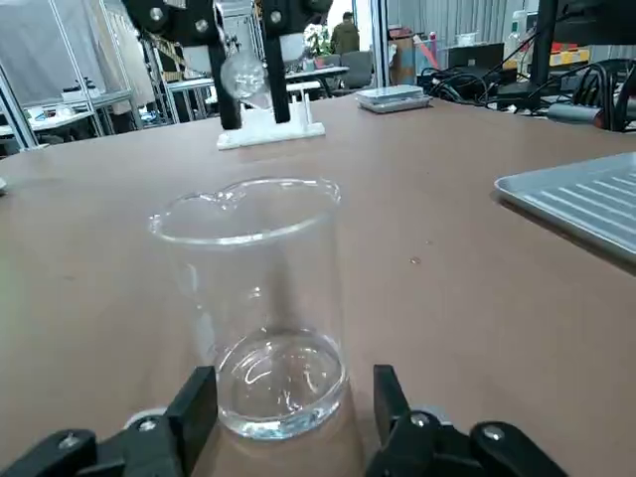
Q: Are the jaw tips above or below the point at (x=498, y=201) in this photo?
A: below
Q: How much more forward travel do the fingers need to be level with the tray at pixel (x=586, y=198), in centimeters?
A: 19.7
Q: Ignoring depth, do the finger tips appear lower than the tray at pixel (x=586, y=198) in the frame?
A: yes
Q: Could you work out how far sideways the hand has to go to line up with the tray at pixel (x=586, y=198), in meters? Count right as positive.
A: 0.248
